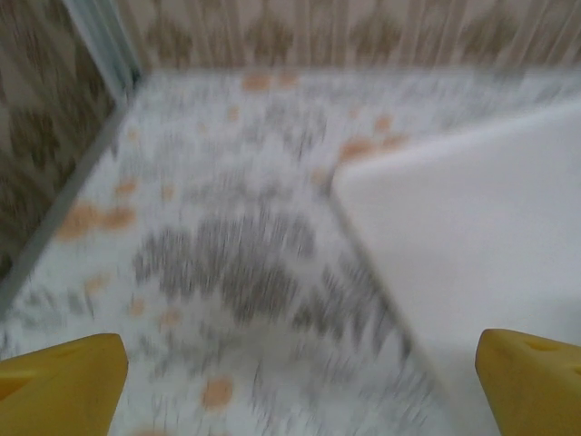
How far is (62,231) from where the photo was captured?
1.054 feet

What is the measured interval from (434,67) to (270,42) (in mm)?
227

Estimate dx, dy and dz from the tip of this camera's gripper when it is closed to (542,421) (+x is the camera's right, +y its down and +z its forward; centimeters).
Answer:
(4.8, 0.6, -2.3)

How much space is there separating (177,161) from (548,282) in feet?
1.142

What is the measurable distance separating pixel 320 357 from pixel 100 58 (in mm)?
482

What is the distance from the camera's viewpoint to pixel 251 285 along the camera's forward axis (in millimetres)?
277

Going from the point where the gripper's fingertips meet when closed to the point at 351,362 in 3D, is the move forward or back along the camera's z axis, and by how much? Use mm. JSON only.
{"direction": "forward", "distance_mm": 143}

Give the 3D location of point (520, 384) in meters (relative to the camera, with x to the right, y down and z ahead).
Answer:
(0.050, 0.037, 0.077)

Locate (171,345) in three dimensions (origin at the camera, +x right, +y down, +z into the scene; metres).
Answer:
(-0.087, 0.091, 0.251)

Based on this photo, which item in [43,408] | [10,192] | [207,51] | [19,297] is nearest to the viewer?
[43,408]

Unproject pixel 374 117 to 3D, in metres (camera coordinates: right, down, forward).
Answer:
(0.091, -0.113, 0.396)

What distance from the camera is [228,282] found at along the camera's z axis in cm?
28.0

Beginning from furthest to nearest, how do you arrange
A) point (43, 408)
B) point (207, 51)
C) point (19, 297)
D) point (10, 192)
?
point (207, 51), point (10, 192), point (19, 297), point (43, 408)

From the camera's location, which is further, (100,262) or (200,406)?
(100,262)

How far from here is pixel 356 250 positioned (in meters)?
0.291

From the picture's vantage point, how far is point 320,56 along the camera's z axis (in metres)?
0.489

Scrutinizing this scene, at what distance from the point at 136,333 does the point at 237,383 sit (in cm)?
8.6

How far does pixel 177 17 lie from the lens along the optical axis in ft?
1.524

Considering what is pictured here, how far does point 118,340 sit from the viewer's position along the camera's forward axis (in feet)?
0.306

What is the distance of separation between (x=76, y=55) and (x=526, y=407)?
0.547 metres

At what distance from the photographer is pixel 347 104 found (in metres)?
0.415

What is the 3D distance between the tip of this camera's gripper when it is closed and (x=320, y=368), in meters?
0.158

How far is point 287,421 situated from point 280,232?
0.144m

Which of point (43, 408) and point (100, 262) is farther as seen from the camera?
point (100, 262)

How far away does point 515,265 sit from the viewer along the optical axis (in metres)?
0.271

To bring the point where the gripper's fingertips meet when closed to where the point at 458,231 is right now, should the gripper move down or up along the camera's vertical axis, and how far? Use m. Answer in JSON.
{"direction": "up", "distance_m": 0.024}

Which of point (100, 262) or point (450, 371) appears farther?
point (100, 262)
